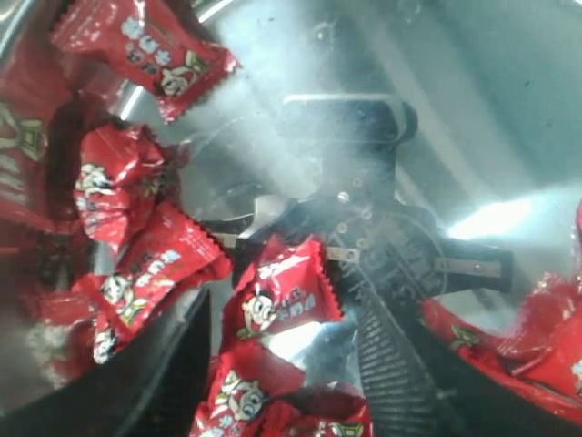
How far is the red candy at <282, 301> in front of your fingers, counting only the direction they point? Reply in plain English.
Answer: Looking down the gripper's axis, the fingertips are behind the red candy at <282, 301> by 0.9 cm.
